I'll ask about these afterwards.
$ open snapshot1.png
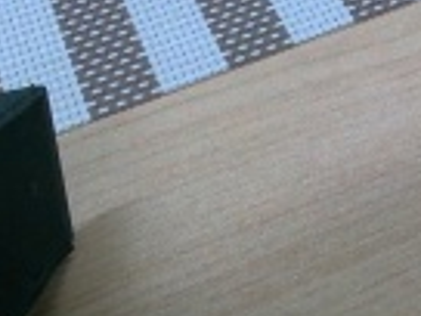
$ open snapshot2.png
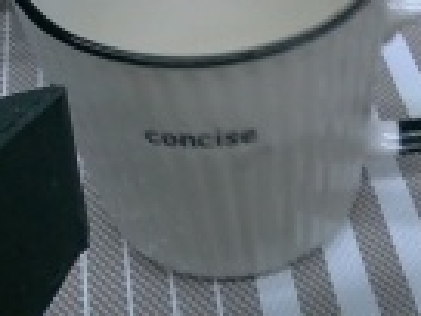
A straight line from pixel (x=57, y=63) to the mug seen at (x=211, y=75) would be 4 cm long.
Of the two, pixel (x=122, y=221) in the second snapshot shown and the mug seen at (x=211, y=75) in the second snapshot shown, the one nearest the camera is the mug seen at (x=211, y=75) in the second snapshot shown.
